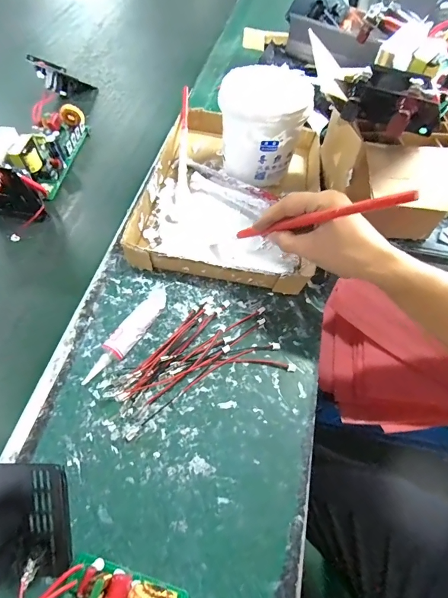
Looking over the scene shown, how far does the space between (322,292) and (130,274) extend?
0.800 ft

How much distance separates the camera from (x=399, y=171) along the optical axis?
1.214ft

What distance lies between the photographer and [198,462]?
0.337 metres

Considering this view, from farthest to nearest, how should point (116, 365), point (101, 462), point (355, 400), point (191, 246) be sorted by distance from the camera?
point (355, 400), point (191, 246), point (116, 365), point (101, 462)

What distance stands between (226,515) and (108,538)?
0.337 ft

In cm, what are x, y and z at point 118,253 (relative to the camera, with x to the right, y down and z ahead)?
(-13.9, -6.0, 46.5)

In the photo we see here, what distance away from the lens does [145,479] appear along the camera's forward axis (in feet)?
1.079

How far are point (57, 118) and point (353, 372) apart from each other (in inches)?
32.22

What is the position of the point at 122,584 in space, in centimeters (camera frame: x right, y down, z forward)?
(-7.8, 22.1, 27.5)

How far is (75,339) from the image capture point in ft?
1.312

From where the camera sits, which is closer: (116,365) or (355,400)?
(116,365)

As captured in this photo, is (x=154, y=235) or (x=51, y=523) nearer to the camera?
(x=51, y=523)

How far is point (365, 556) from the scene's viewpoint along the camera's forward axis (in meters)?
0.469

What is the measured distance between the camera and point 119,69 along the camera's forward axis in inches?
29.72

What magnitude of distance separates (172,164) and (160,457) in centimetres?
42.4

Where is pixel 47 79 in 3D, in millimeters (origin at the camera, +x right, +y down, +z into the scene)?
(-323, -400, 645)

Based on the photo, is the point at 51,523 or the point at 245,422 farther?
the point at 245,422

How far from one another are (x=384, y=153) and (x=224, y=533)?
15.55 inches

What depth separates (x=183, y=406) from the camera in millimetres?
364

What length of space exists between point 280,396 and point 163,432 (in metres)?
0.125

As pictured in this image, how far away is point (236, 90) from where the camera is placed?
471 mm

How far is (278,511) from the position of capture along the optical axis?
31.9 cm

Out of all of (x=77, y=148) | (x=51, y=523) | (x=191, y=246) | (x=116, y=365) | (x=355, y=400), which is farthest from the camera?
(x=355, y=400)
